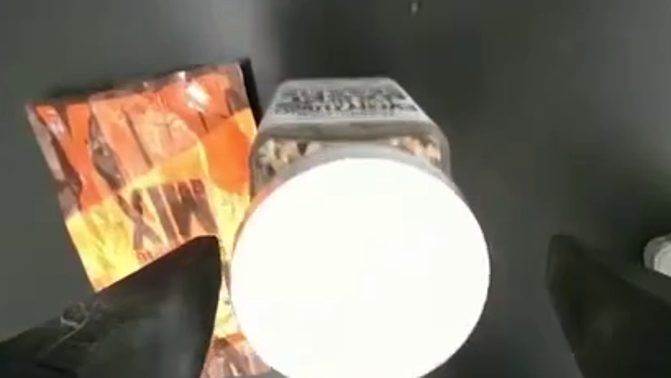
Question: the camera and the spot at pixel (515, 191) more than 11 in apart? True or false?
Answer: false

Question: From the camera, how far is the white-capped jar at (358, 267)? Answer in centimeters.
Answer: 8.8

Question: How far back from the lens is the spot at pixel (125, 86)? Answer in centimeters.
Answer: 18.6

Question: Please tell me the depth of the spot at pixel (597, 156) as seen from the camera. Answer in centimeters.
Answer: 19.8

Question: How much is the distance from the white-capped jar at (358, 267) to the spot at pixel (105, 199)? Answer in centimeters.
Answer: 12.7

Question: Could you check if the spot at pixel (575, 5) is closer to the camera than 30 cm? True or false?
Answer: true

